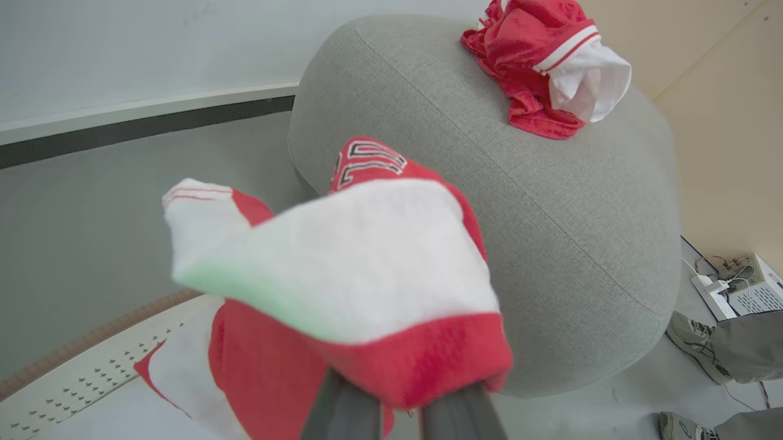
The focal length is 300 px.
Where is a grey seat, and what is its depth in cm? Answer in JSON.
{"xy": [550, 202], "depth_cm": 30.7}
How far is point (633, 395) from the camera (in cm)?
67.4
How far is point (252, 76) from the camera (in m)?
0.577
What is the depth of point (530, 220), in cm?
30.6
